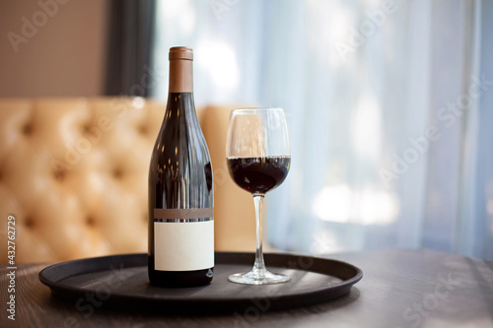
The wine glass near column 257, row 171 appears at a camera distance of 41.6 inches.
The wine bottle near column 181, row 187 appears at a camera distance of 39.5 inches.
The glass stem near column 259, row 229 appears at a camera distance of 40.9 inches.
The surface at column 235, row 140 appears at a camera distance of 41.5 inches.
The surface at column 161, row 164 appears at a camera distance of 40.4 inches.
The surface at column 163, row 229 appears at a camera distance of 38.0 inches.
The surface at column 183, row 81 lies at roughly 40.3 inches from the camera.
